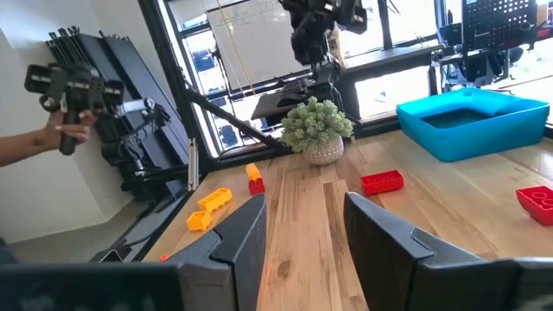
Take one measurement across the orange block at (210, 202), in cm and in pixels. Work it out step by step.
True size ≈ 7.0 cm
Opposite edges: (200, 209), (230, 191)
Size in the image = √((230 − 200)² + (209 − 191)²) = 35 px
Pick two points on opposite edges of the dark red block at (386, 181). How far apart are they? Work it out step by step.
True size ≈ 6.4 cm
Opposite edges: (363, 186), (402, 178)
Size in the image = √((402 − 363)² + (186 − 178)²) = 40 px
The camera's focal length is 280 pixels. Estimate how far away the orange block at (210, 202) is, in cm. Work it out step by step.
Distance from the camera = focal length × true size ÷ size in the image = 280 × 7.0 ÷ 35 = 56.0 cm
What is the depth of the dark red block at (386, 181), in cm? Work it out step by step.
Distance from the camera = focal length × true size ÷ size in the image = 280 × 6.4 ÷ 40 = 44.8 cm
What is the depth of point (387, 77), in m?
1.101
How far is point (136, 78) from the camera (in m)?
2.778
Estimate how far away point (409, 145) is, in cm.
61.8
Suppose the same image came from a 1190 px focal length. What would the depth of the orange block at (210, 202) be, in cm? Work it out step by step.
Distance from the camera = focal length × true size ÷ size in the image = 1190 × 7.0 ÷ 35 = 238.0 cm
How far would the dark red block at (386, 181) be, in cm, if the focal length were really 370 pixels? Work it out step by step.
Distance from the camera = focal length × true size ÷ size in the image = 370 × 6.4 ÷ 40 = 59.2 cm
